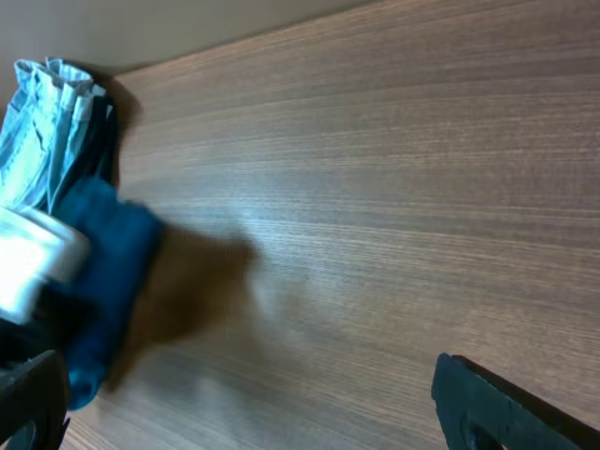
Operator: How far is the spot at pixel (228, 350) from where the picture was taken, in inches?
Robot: ~15.6 in.
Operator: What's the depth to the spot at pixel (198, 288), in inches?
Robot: ~17.2 in.
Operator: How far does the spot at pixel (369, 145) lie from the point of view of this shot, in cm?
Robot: ~37.9 cm.
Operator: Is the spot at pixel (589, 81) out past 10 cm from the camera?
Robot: Yes.
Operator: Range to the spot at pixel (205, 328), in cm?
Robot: ~41.8 cm.
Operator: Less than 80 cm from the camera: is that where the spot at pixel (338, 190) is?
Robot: Yes.
